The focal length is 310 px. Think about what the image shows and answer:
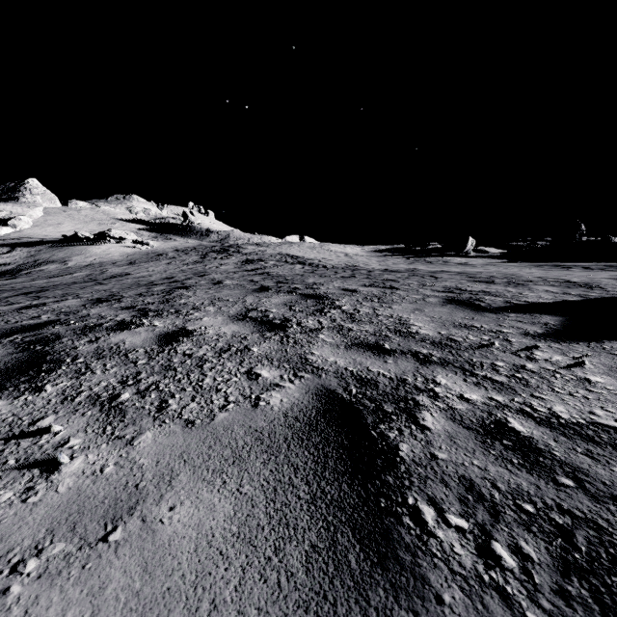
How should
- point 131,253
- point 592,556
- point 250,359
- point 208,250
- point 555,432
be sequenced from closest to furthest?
point 592,556, point 555,432, point 250,359, point 131,253, point 208,250

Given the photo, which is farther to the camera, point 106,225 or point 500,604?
point 106,225

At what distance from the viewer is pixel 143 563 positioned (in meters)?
0.86

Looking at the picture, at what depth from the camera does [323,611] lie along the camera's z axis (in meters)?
0.74

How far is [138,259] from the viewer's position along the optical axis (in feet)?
73.0

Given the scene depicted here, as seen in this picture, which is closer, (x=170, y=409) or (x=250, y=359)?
(x=170, y=409)

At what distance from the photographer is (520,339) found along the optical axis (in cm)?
294

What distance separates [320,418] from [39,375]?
2.05 metres

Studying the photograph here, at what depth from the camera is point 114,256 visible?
23.3 metres

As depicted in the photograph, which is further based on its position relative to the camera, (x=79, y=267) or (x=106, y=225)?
(x=106, y=225)

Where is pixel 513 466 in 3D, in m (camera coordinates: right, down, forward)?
(0.82, 0.63, 1.24)

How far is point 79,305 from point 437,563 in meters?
6.38

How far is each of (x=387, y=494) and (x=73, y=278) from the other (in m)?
17.1

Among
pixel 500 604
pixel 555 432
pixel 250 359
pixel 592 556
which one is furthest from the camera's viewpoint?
pixel 250 359

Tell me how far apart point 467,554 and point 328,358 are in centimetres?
167

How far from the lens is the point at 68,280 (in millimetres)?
13156

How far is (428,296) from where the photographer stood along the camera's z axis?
5582 mm

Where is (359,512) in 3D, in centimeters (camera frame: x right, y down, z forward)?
(17, 67, 102)

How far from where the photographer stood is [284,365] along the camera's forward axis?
2.33m

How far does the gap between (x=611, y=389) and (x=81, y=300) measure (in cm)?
763

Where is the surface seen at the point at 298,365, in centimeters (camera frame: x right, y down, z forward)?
(-8, 43, 233)

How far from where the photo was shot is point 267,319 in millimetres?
3898

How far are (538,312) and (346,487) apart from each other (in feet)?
13.8
